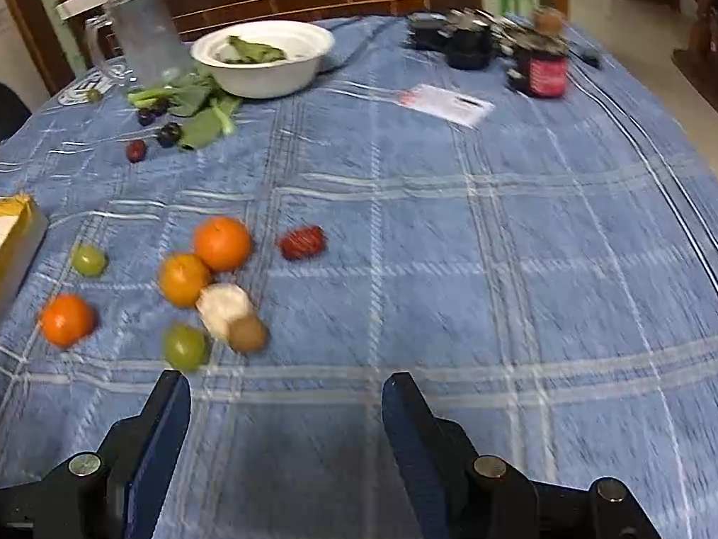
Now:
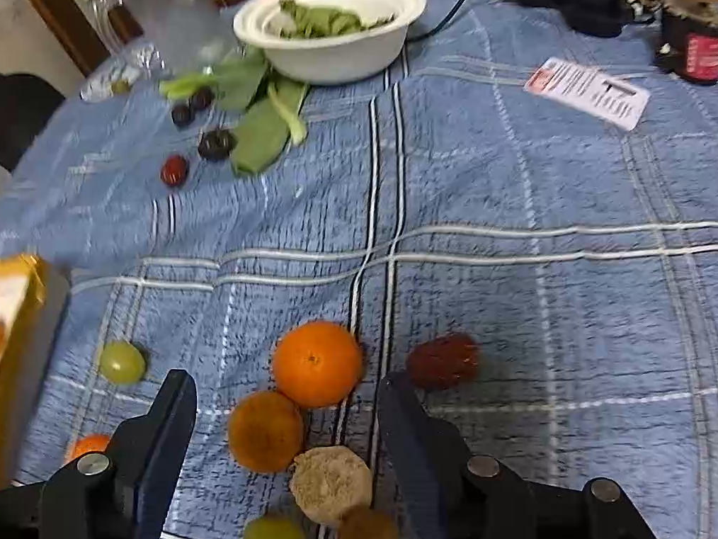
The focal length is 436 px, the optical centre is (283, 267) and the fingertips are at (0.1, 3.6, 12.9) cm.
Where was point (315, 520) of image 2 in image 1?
[212, 330]
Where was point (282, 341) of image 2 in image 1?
[201, 227]
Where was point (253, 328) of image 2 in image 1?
[183, 236]
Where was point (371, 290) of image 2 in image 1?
[262, 209]
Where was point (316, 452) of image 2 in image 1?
[215, 286]
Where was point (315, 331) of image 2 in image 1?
[221, 219]
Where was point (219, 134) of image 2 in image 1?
[172, 127]
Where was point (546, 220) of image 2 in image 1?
[386, 174]
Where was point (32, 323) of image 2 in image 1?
[16, 249]
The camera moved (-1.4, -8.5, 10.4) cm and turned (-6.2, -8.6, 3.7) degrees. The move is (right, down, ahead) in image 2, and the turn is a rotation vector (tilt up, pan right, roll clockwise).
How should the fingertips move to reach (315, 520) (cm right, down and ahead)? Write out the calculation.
In image 1: (212, 330)
Lens distortion: too large to triangulate
Depth by eye ≈ 14.3 cm
Right of the camera ≈ 1.2 cm
Down from the camera ≈ 9.5 cm
From the fingertips = (right, down, depth) - fingertips = (1.2, 9.5, 14.3) - (0.1, 3.6, 12.9) = (1.1, 5.9, 1.4) cm
Between the fingers? no
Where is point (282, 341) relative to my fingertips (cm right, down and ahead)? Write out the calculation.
In image 1: (201, 227)
Lens distortion: small
Without the rotation = (201, 227) rotated by (6.2, 8.6, -3.7) degrees = (263, 183)
Shift in y = 183 - 341 = -158 px
Pixels from centre = 183 - 267 = -84 px
Depth = (focal length × move down - pixels from centre × move ahead) / shift = (436 × (-8.5) - (-84) × 10.4) / (-158) = (-3706 - (-873.6)) / (-158) = -2832.4 / (-158) = 17.9 cm
Right of the camera = (x - centre x) × depth / focal length = (282 - 283) × 17.9 / 436 = 0.0 cm
Down from the camera = (y - centre y) × depth / focal length = (341 - 267) × 17.9 / 436 = 3.0 cm
From the fingertips = (right, down, depth) - fingertips = (0.0, 3.0, 17.9) - (0.1, 3.6, 12.9) = (-0.1, -0.6, 5.0) cm
Between the fingers? no
